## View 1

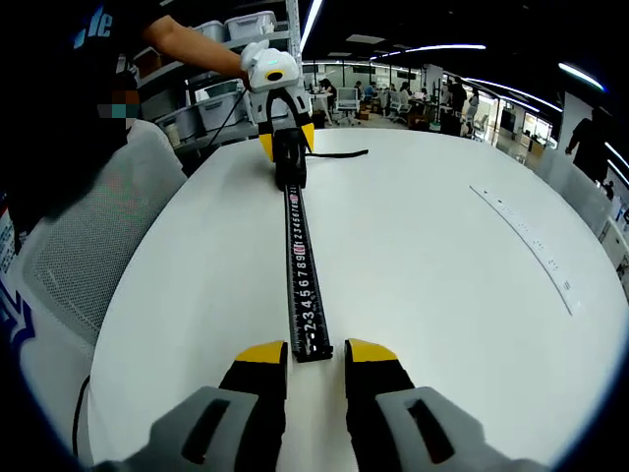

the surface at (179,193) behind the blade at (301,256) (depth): 15.8 cm.
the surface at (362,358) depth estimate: 8.4 cm.
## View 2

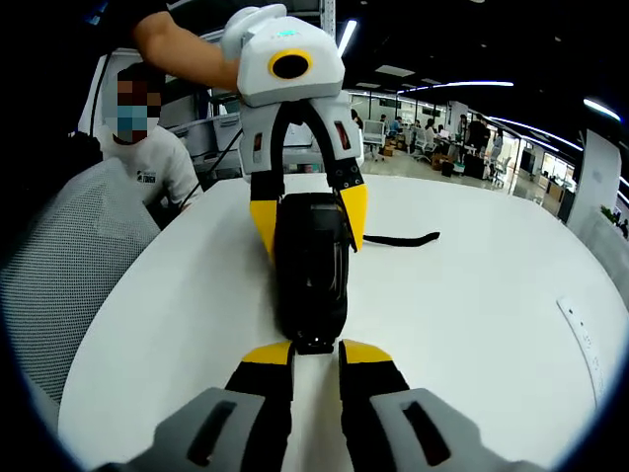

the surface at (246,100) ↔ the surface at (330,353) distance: 19.3 cm.
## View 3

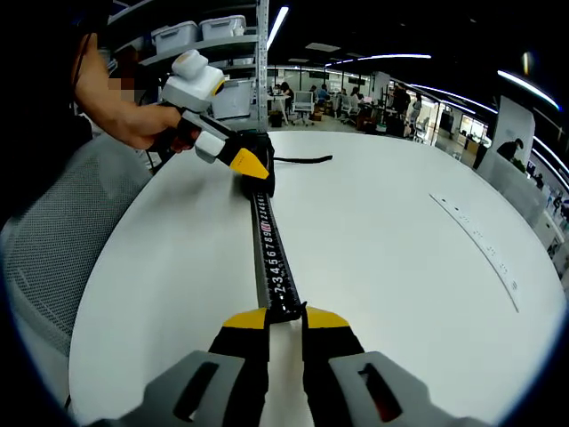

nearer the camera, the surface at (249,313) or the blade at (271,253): The surface at (249,313).
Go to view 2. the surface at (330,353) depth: 12.5 cm.
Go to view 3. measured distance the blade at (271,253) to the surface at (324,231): 7.7 cm.
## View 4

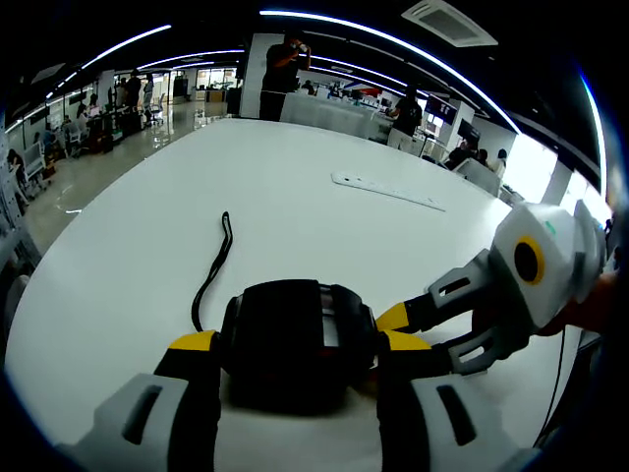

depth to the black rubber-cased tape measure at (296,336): 7.2 cm.
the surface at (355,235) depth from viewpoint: 27.2 cm.
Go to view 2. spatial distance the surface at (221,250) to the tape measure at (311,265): 16.2 cm.
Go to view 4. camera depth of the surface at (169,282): 16.1 cm.
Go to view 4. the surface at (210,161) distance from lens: 37.6 cm.
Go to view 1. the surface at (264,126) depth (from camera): 29.2 cm.
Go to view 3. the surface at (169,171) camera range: 36.5 cm.
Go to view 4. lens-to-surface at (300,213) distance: 28.6 cm.
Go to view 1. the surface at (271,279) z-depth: 18.3 cm.
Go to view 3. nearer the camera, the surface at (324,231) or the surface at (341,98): The surface at (324,231).
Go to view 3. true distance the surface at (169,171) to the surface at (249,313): 40.7 cm.
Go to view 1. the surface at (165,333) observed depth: 13.8 cm.
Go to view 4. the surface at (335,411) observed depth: 11.0 cm.
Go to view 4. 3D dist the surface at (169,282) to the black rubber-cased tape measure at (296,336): 15.4 cm.
